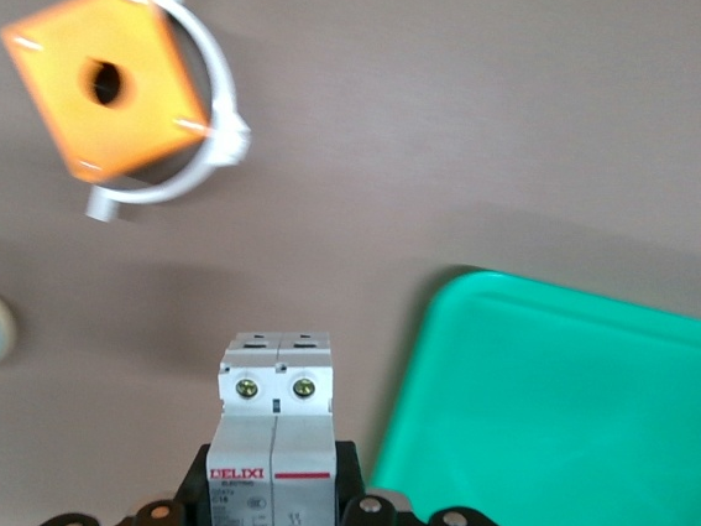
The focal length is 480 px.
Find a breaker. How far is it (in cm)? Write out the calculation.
Pixel: (271, 461)
Opposite edges: (206, 461), (335, 459)
Size in the image = √((335 - 206)² + (461 - 459)²) = 129 px
True size ≈ 3.6 cm
Depth = focal length × true size / size in the image = 480 × 3.6 / 129 = 13.4 cm
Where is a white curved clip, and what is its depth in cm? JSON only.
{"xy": [226, 142], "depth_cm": 29.5}
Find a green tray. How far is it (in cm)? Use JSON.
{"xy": [548, 413], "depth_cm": 37.3}
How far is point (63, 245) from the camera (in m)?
0.32
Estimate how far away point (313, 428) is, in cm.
14.4
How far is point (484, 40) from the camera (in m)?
0.30
